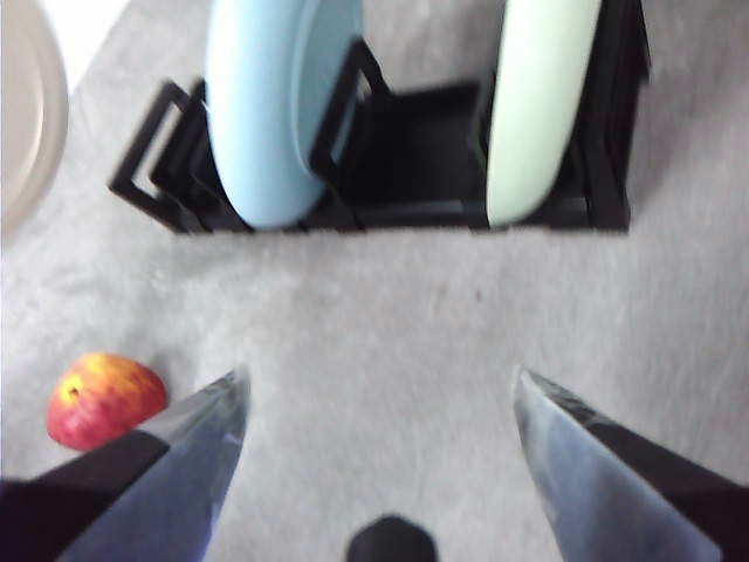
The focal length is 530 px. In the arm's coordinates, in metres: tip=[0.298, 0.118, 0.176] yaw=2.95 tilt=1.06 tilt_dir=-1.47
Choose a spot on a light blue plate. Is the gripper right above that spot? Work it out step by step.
Light blue plate: at (276, 52)
Where the gripper would land: (535, 512)
Offset right in the image ≈ -0.057 m
Offset up in the image ≈ 0.184 m
Image right, in the arm's axes = (cos(yaw), sin(yaw)) = (cos(2.95), sin(2.95)) = (-0.982, 0.190)
Image up, in the arm's axes = (-sin(yaw), cos(yaw)) = (-0.190, -0.982)
Move = offset right × image right + offset up × image up = -0.057 × (-0.982, 0.190) + 0.184 × (-0.190, -0.982) = (0.021, -0.192) m
Target = tip + move = (0.298, 0.118) + (0.021, -0.192) = (0.319, -0.074) m
Length of the move = √(0.021² + (-0.192)²) = 0.193 m
Lined up (within 0.02 m)? 0.193 ≥ 0.02, so no
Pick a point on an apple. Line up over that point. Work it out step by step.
Apple: at (108, 392)
Where the gripper would land: (535, 512)
Offset right in the image ≈ -0.267 m
Offset up in the image ≈ 0.091 m
Image right, in the arm's axes = (cos(yaw), sin(yaw)) = (cos(2.95), sin(2.95)) = (-0.982, 0.190)
Image up, in the arm's axes = (-sin(yaw), cos(yaw)) = (-0.190, -0.982)
Move = offset right × image right + offset up × image up = -0.267 × (-0.982, 0.190) + 0.091 × (-0.190, -0.982) = (0.245, -0.140) m
Target = tip + move = (0.298, 0.118) + (0.245, -0.140) = (0.543, -0.022) m
Length of the move = √(0.245² + (-0.140)²) = 0.282 m
Lined up before the move (within 0.02 m)? 0.282 ≥ 0.02, so no
